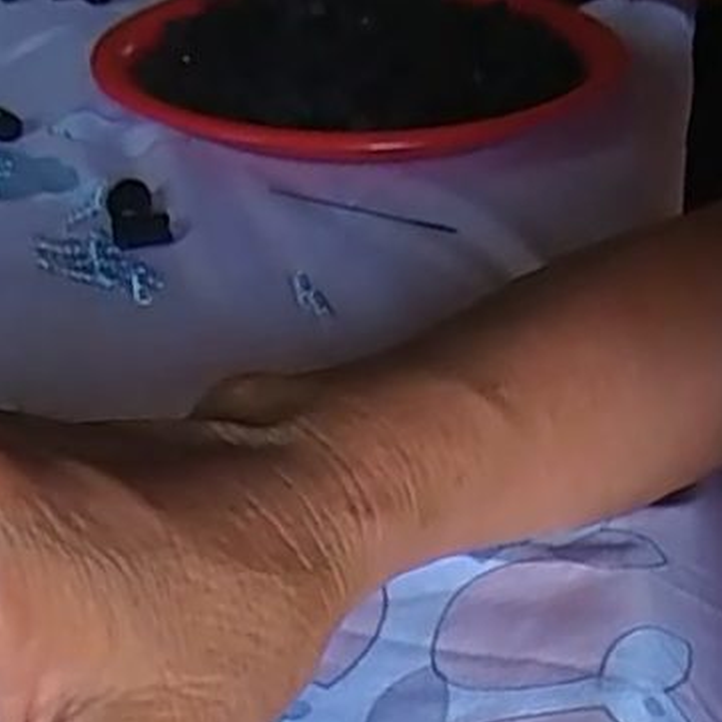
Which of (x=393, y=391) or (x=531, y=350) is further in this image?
(x=531, y=350)

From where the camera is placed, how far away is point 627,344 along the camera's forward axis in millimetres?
281

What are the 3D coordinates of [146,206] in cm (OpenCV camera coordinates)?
(-8.8, -6.4, 48.0)

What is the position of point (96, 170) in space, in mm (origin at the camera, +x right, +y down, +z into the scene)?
(-113, -82, 500)

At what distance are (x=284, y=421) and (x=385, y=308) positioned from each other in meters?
0.193

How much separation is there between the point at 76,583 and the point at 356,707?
0.108 meters

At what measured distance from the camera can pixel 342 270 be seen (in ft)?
1.402

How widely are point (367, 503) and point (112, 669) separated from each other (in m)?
0.061

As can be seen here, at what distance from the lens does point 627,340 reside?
0.925 ft

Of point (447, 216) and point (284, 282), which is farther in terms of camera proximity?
point (447, 216)

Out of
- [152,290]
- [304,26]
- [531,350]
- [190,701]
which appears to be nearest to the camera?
[190,701]

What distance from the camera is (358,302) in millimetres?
415

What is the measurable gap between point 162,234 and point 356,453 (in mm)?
250

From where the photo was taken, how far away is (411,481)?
22.3 centimetres

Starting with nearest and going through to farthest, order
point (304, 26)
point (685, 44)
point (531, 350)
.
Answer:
1. point (531, 350)
2. point (304, 26)
3. point (685, 44)

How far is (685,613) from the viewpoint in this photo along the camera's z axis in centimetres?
27.5

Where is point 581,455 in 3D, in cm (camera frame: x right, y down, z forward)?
(5.3, 2.3, 26.8)

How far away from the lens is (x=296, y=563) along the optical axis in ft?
0.629

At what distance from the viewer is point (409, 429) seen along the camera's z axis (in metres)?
0.229

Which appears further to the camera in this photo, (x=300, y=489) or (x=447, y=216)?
(x=447, y=216)

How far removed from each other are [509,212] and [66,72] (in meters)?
0.293

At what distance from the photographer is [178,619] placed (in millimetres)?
174
